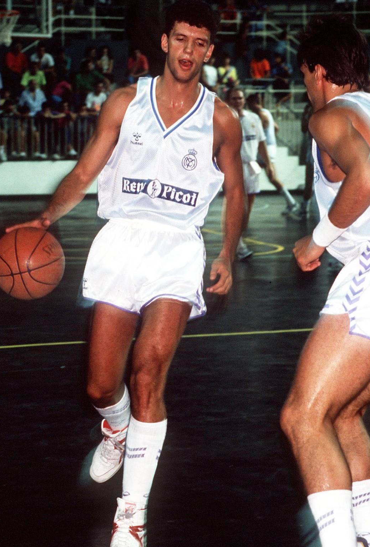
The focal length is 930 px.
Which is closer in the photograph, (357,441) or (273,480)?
(357,441)

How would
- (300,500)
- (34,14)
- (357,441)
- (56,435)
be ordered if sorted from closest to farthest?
(357,441) < (300,500) < (56,435) < (34,14)

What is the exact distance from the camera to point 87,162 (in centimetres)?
434

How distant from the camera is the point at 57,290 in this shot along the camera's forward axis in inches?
380

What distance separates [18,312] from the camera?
8.52 meters

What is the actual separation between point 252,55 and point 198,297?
21.2m

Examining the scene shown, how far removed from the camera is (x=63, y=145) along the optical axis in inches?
808

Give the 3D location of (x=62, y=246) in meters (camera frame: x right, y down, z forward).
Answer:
(-1.65, -0.37, 12.50)

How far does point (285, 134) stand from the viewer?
22707mm

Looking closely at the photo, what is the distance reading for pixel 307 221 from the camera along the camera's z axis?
15984mm

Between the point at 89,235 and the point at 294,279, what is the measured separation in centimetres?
444

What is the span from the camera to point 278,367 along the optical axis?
653cm

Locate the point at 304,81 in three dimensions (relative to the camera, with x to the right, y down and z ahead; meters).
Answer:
(0.45, -0.73, 3.50)

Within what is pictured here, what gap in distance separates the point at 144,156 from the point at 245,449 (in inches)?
65.1

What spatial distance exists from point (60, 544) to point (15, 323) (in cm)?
443

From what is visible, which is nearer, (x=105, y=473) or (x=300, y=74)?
(x=105, y=473)

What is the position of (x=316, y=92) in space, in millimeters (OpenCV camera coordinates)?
(495, -680, 3481)

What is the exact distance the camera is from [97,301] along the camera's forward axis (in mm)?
4308

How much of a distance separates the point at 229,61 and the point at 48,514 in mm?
18823

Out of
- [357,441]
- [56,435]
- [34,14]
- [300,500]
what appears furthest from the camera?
[34,14]

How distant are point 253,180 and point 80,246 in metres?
2.50

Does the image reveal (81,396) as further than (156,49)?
No

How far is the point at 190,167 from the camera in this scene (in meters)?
4.32
